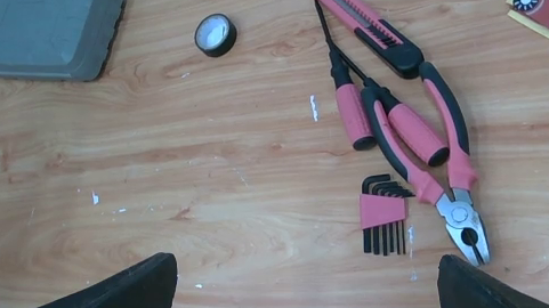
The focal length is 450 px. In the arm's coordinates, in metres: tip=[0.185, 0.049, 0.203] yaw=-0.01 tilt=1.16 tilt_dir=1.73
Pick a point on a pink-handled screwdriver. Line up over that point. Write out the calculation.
Pink-handled screwdriver: at (352, 111)
Going straight down, the gripper lands at: (407, 299)
Gap right in the image ~ -0.033 m
Gap up in the image ~ 0.146 m
Image right, in the arm's axes = (cos(yaw), sin(yaw)) = (cos(-0.01), sin(-0.01)) = (1.000, -0.010)
Image up, in the arm's axes = (-sin(yaw), cos(yaw)) = (0.010, 1.000)
Move = gap right * image right + gap up * image up = -0.033 * (1.000, -0.010) + 0.146 * (0.010, 1.000) = (-0.032, 0.146) m
New position = tip + move = (0.185, 0.049) + (-0.032, 0.146) = (0.153, 0.195) m
Distance to move = sqrt((-0.032)**2 + 0.146**2) = 0.149 m
Lined up to begin with (within 0.02 m)? 0.149 >= 0.02, so no
